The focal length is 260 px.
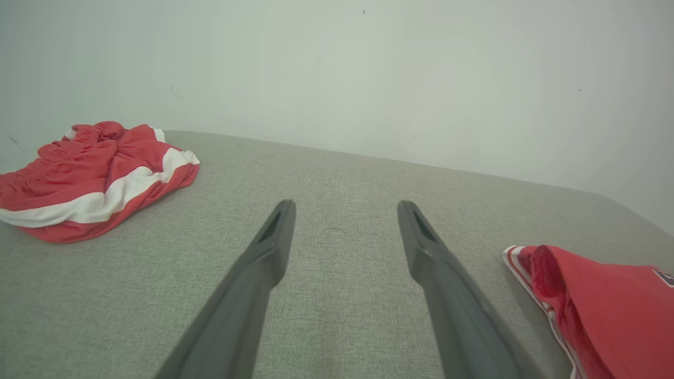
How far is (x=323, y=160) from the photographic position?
41.6 centimetres

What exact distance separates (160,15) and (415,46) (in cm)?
54.2

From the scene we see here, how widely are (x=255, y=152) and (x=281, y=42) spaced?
0.296m

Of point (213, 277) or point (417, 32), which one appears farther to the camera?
point (417, 32)

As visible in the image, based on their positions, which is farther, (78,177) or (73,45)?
(73,45)

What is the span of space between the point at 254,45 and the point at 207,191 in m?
0.405

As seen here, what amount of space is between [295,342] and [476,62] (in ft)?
2.183

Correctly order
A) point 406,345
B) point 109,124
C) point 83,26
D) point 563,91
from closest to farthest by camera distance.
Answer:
1. point 406,345
2. point 109,124
3. point 83,26
4. point 563,91

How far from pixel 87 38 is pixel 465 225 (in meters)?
0.831

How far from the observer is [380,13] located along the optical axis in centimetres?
51.7

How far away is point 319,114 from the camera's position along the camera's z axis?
2.030 ft

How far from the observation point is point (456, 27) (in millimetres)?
532

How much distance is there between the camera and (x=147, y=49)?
1.751 ft

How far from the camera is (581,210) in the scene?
1.414ft

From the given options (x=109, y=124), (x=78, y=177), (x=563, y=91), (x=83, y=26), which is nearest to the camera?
(x=78, y=177)

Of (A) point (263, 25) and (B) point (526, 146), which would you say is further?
(B) point (526, 146)

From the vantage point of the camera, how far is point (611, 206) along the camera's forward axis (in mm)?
492

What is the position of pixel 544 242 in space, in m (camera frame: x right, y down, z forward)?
(0.264, 0.055, 0.318)

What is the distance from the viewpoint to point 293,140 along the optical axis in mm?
649

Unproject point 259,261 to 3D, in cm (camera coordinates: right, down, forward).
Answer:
(-2.4, 1.9, 7.6)

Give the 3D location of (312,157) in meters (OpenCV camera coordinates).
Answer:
(-0.043, -0.072, 0.422)

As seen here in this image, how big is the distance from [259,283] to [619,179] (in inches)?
43.96

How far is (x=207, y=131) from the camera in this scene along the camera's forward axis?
0.631 meters
